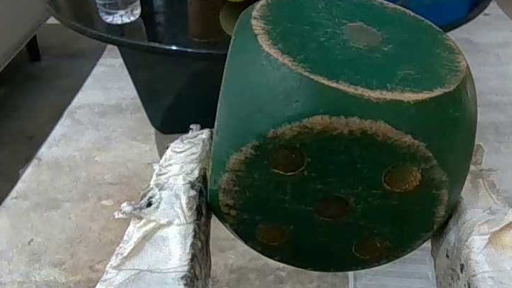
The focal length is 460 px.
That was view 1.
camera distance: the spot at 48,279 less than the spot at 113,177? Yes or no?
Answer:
Yes.
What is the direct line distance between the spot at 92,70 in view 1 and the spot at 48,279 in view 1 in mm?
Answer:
831
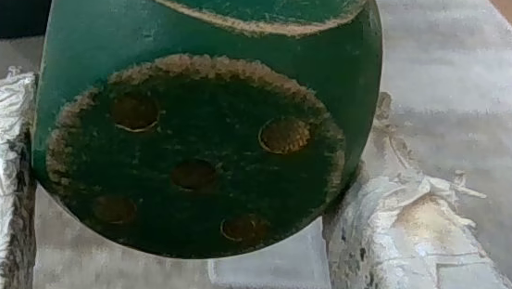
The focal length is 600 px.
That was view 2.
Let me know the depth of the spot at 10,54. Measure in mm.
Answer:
1202
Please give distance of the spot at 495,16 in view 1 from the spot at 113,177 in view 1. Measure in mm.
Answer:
1571
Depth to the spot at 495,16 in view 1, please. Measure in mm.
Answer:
1799
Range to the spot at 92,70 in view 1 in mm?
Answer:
1540
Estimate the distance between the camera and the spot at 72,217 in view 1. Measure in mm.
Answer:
1014
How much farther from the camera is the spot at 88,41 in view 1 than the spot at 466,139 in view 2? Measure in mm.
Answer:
521
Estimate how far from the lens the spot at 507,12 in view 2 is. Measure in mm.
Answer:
1590
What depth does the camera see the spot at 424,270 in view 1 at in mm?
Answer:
844
